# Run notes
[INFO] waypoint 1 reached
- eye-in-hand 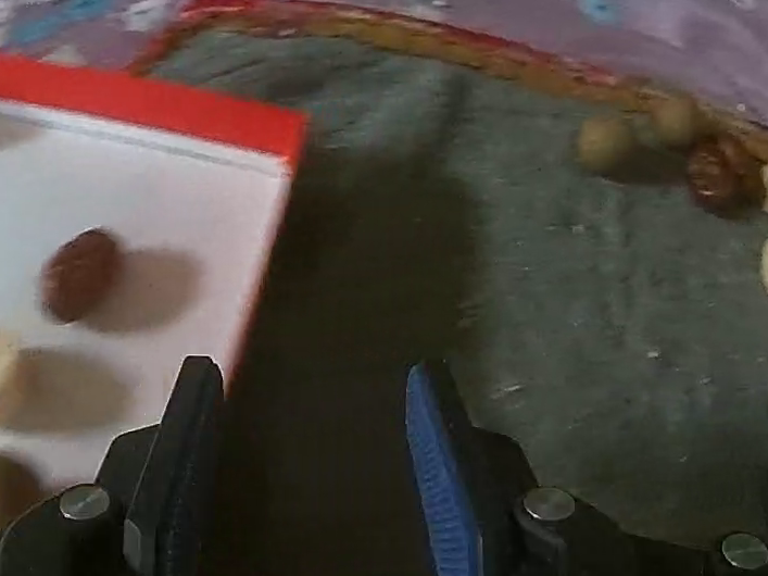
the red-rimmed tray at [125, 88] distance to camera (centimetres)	21.0
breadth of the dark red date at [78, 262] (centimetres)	2.0
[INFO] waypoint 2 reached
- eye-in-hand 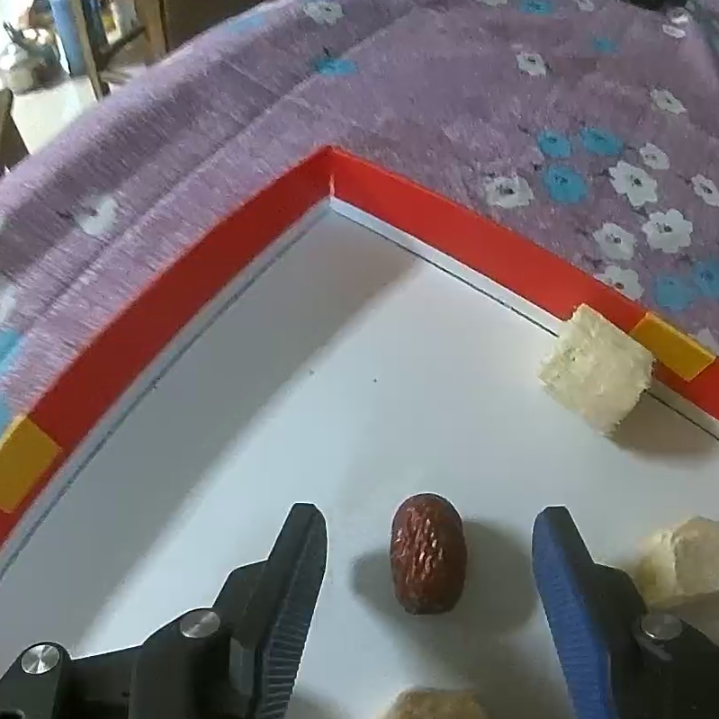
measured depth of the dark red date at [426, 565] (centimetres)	12.0
